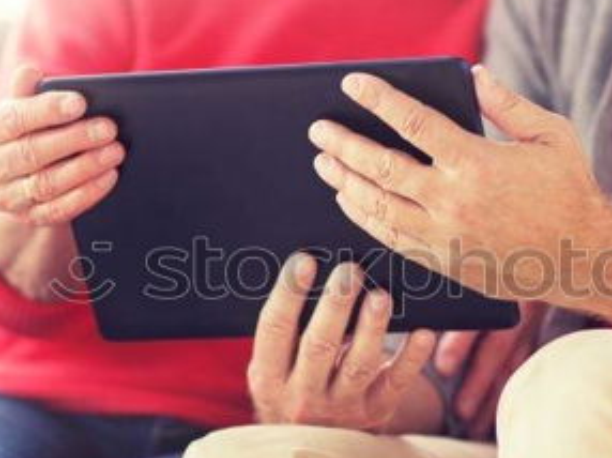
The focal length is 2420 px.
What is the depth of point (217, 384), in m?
1.730
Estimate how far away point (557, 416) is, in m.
1.308
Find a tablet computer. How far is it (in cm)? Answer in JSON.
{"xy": [249, 200], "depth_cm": 145.6}
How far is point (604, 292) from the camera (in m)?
1.405
